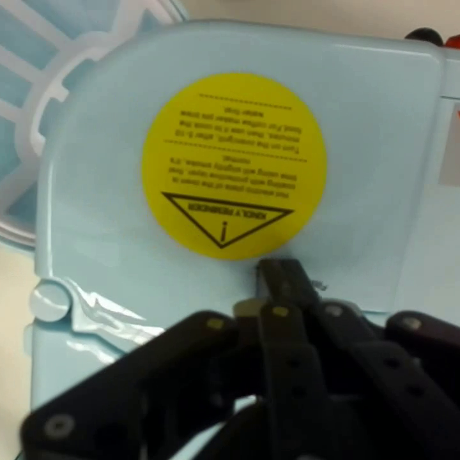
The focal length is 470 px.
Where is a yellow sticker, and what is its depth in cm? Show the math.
Location: (232, 165)
Edges: (234, 73), (234, 259)
Apparent size = 259 - 73 = 186 px
True size ≈ 6.5 cm
Distance from the camera = focal length × true size / apparent size = 470 × 6.5 / 186 = 16.4 cm
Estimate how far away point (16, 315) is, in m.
0.398
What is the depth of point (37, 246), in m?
0.172
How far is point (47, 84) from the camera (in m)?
0.210
